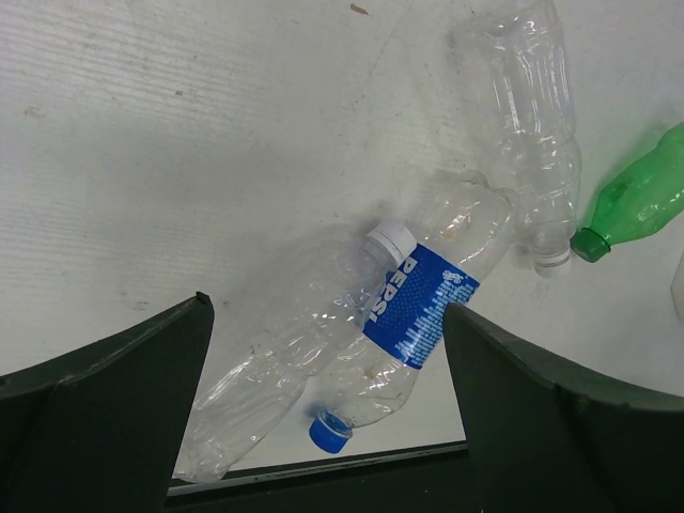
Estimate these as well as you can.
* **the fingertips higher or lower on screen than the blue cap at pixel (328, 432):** higher
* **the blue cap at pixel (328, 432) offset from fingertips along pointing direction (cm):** 1.9
